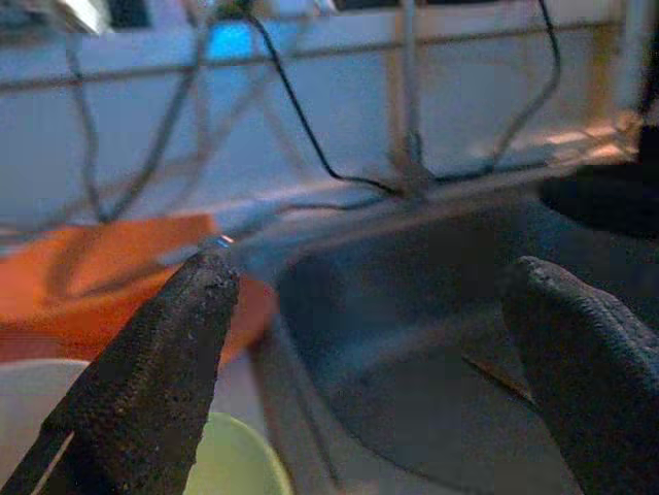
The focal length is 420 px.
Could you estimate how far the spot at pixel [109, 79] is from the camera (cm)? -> 41.8 centimetres
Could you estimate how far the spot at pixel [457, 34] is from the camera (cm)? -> 52.5 centimetres
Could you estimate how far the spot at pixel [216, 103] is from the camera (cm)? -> 46.1 centimetres
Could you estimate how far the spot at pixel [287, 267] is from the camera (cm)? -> 43.1 centimetres
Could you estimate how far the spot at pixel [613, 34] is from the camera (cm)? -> 59.2 centimetres
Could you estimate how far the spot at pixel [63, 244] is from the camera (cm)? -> 38.6 centimetres
